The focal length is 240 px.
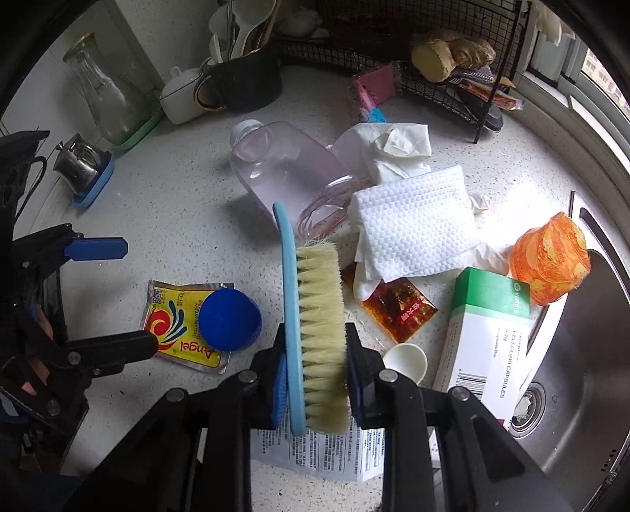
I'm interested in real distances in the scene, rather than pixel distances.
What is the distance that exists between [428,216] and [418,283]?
0.048 meters

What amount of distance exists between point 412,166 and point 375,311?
107 mm

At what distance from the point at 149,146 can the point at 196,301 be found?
1.039ft

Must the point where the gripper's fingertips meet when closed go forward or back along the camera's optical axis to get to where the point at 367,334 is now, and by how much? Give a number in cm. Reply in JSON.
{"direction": "forward", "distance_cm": 2.9}

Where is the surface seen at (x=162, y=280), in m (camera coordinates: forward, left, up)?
(0.198, 0.149, -0.012)

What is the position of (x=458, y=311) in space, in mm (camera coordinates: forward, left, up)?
(138, -94, -29)

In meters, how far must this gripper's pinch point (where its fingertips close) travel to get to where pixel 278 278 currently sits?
0.067

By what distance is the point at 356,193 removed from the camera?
0.135 metres

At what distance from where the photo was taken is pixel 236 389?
6.9cm

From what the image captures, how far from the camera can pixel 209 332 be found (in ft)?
0.496

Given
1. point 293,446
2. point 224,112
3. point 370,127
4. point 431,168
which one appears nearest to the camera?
point 293,446

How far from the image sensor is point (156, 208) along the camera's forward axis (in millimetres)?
234

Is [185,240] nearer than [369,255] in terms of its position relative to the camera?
No

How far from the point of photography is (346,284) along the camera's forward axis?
6.73 inches

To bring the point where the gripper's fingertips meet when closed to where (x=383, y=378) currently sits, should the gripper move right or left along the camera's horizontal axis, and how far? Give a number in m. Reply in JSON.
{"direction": "right", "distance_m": 0.021}

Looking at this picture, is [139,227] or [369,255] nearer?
[369,255]

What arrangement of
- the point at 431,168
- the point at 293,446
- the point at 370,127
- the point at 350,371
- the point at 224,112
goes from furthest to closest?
the point at 224,112 > the point at 431,168 > the point at 370,127 > the point at 293,446 > the point at 350,371

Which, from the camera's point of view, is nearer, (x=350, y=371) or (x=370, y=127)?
(x=350, y=371)

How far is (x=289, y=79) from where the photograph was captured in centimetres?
28.7

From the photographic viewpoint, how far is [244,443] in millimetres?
49

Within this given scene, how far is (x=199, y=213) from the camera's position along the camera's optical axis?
21.7cm

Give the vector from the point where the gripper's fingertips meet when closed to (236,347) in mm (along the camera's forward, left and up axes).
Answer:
(18, 55, -16)

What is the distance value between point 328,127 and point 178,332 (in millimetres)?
250

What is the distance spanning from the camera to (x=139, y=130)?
0.290 m

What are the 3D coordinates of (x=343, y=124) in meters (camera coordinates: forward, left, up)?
(0.232, -0.029, 0.158)

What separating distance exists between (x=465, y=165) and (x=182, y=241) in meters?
0.291
